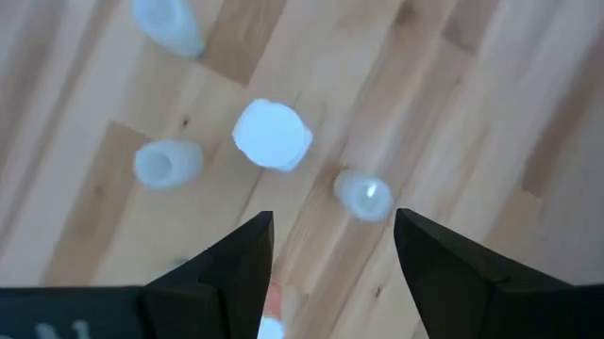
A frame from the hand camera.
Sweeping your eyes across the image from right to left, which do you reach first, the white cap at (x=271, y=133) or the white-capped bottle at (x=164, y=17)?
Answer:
the white cap
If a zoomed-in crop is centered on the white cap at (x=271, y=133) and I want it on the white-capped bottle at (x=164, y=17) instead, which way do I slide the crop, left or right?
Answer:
left
